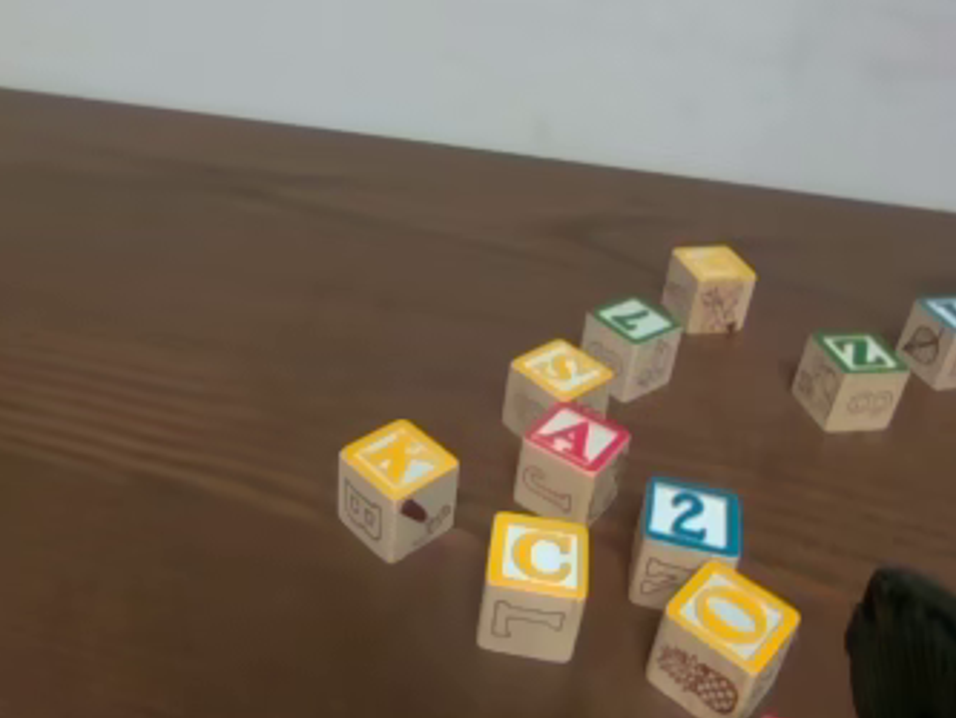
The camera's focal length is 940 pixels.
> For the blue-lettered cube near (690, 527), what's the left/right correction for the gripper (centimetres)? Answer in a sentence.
Centering the tool tip on the blue-lettered cube near (690, 527) calls for a sideways translation of 9.3 cm to the right.
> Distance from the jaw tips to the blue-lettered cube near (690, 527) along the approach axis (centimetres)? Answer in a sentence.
Looking down the gripper's axis, the fingertips are behind the blue-lettered cube near (690, 527) by 16.0 cm.
